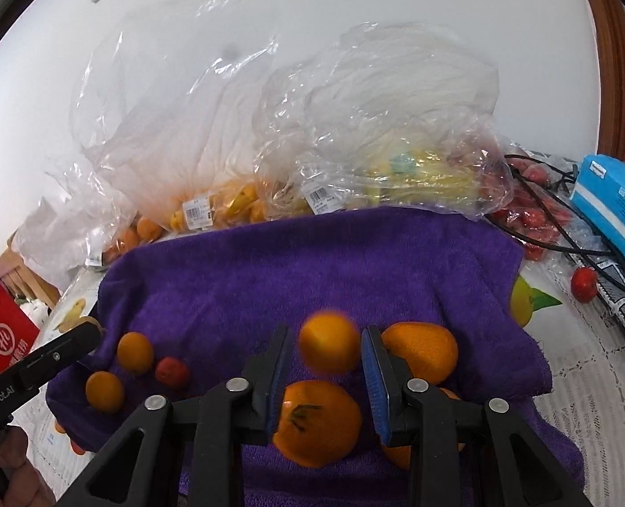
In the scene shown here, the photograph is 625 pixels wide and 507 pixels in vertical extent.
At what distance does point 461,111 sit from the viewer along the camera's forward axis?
0.143 metres

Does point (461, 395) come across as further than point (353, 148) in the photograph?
No

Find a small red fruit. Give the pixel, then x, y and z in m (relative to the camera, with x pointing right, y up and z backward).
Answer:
(171, 372), at (-0.093, -0.077, -0.149)

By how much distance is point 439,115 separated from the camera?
0.152 m

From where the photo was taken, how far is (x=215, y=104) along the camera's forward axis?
0.196m

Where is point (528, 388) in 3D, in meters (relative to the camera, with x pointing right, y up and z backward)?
(0.090, -0.056, -0.077)

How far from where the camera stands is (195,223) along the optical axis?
322 mm

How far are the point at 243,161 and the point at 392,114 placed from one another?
0.571ft

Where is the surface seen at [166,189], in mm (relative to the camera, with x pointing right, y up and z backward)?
(-171, 76, -281)

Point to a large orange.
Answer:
(318, 423)

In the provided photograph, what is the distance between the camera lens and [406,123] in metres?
0.169

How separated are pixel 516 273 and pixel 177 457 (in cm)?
22.0

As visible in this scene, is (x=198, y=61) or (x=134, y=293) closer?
(x=198, y=61)

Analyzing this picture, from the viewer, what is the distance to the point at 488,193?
16.1 cm

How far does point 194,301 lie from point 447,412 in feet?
0.727

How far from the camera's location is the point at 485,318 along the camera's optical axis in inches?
4.56

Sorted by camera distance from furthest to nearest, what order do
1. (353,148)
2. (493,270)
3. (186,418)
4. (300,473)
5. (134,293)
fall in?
(134,293) → (353,148) → (493,270) → (300,473) → (186,418)

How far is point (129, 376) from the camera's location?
172 millimetres

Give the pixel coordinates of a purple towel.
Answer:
(303, 268)

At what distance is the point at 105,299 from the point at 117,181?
118mm
